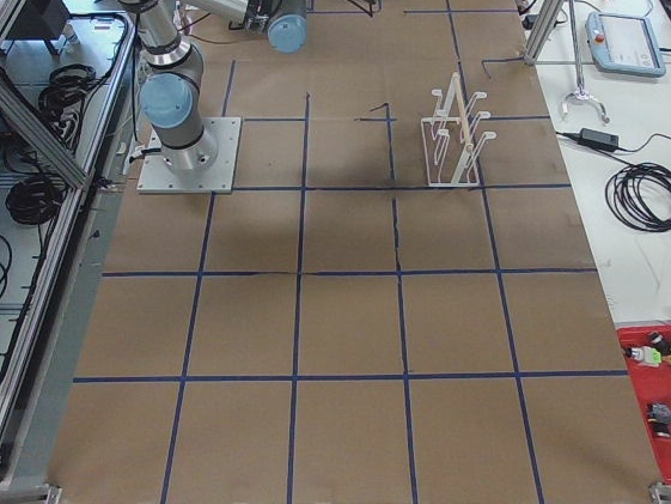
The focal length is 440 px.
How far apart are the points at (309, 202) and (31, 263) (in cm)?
134.7
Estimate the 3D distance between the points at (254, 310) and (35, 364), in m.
1.297
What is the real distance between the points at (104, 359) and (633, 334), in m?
1.202
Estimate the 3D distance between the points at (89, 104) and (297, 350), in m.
1.891
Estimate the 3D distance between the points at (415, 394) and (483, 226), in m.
0.443
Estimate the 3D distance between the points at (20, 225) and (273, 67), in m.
1.341
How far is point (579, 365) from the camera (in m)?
0.951
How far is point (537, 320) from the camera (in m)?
1.000
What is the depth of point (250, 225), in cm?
112.7
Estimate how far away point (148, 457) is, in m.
0.873
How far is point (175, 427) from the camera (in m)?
0.898
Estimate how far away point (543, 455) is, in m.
0.866
